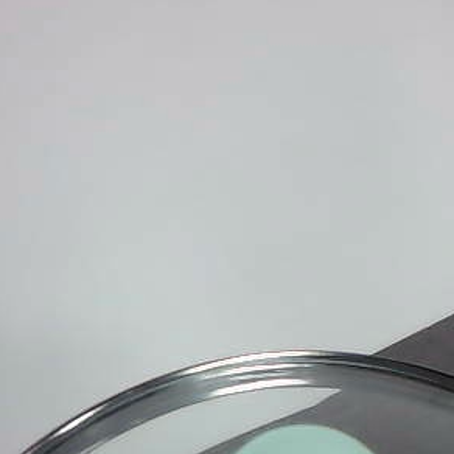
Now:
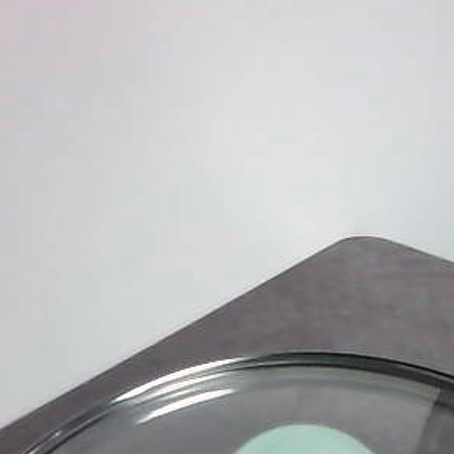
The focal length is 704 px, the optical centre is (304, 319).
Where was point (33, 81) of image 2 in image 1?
[363, 134]
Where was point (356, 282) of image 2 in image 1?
out of view
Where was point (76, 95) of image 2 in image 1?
[390, 140]
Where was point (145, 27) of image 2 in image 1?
[441, 85]
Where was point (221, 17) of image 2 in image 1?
out of view
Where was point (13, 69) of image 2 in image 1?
[352, 127]
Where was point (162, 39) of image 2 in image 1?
[453, 92]
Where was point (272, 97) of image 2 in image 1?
out of view
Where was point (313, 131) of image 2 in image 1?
out of view
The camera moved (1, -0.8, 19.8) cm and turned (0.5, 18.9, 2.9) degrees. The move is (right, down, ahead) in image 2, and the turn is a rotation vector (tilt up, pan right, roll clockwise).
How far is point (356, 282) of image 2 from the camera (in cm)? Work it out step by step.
Match in image 1: out of view, so can't triangulate
Estimated depth ~ 89.3 cm
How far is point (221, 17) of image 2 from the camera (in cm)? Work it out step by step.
Match in image 1: out of view, so can't triangulate
Estimated depth ~ 67.0 cm
